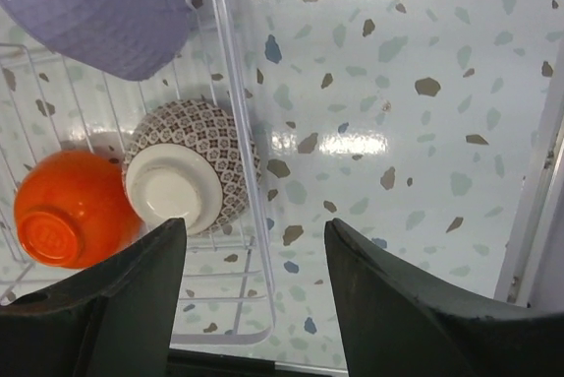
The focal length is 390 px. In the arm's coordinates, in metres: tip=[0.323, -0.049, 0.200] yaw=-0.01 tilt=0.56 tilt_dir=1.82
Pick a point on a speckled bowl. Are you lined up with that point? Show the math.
Speckled bowl: pixel (196, 125)
Going straight down, the gripper lands at: (292, 125)
Offset right in the picture ~ -0.066 m
Offset up in the picture ~ 0.009 m
Picture right, in the arm's axes = (cos(yaw), sin(yaw)) = (cos(-0.01), sin(-0.01)) = (1.000, -0.010)
Picture up, in the arm's axes = (-sin(yaw), cos(yaw)) = (0.010, 1.000)
Move = offset right * picture right + offset up * picture up = -0.066 * (1.000, -0.010) + 0.009 * (0.010, 1.000) = (-0.066, 0.010) m
Target = tip + move = (0.323, -0.049) + (-0.066, 0.010) = (0.257, -0.039) m
Distance to move = sqrt((-0.066)**2 + 0.010**2) = 0.067 m
Lined up (within 0.02 m)? 0.067 >= 0.02, so no
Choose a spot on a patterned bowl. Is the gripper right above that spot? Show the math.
Patterned bowl: pixel (169, 182)
Going straight down, the gripper lands at: (292, 125)
Offset right in the picture ~ -0.079 m
Offset up in the picture ~ -0.026 m
Picture right, in the arm's axes = (cos(yaw), sin(yaw)) = (cos(-0.01), sin(-0.01)) = (1.000, -0.010)
Picture up, in the arm's axes = (-sin(yaw), cos(yaw)) = (0.010, 1.000)
Move = offset right * picture right + offset up * picture up = -0.079 * (1.000, -0.010) + (-0.026) * (0.010, 1.000) = (-0.079, -0.025) m
Target = tip + move = (0.323, -0.049) + (-0.079, -0.025) = (0.244, -0.074) m
Distance to move = sqrt((-0.079)**2 + (-0.025)**2) = 0.083 m
Lined up (within 0.02 m)? 0.083 >= 0.02, so no
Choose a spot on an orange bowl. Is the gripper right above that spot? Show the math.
Orange bowl: pixel (76, 219)
Going straight down, the gripper lands at: (292, 125)
Offset right in the picture ~ -0.162 m
Offset up in the picture ~ -0.064 m
Picture right, in the arm's axes = (cos(yaw), sin(yaw)) = (cos(-0.01), sin(-0.01)) = (1.000, -0.010)
Picture up, in the arm's axes = (-sin(yaw), cos(yaw)) = (0.010, 1.000)
Move = offset right * picture right + offset up * picture up = -0.162 * (1.000, -0.010) + (-0.064) * (0.010, 1.000) = (-0.163, -0.062) m
Target = tip + move = (0.323, -0.049) + (-0.163, -0.062) = (0.160, -0.111) m
Distance to move = sqrt((-0.163)**2 + (-0.062)**2) = 0.174 m
Lined up (within 0.02 m)? 0.174 >= 0.02, so no
